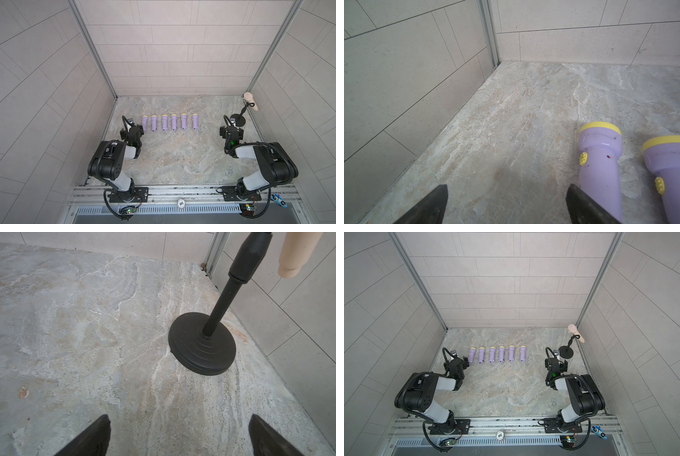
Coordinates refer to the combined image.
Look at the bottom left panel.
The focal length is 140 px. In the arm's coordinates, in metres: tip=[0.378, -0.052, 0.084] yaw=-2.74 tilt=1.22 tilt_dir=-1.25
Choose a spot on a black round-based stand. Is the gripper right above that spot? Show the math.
Black round-based stand: pixel (191, 346)
Going straight down, the gripper lands at: (161, 442)
Gap right in the picture ≈ 0.033 m
Gap up in the picture ≈ 0.114 m
Picture right, in the arm's axes = (cos(yaw), sin(yaw)) = (cos(-2.74), sin(-2.74)) = (-0.920, -0.391)
Picture up, in the arm's axes = (-sin(yaw), cos(yaw)) = (0.391, -0.920)
Move = gap right · picture right + gap up · picture up = 0.033 · (-0.920, -0.391) + 0.114 · (0.391, -0.920) = (0.014, -0.118) m
New position = tip + move = (0.378, -0.052) + (0.014, -0.118) = (0.392, -0.170) m
Length of the move = √(0.014² + (-0.118)²) = 0.119 m
Lined up (within 0.02 m)? 0.119 ≥ 0.02, so no
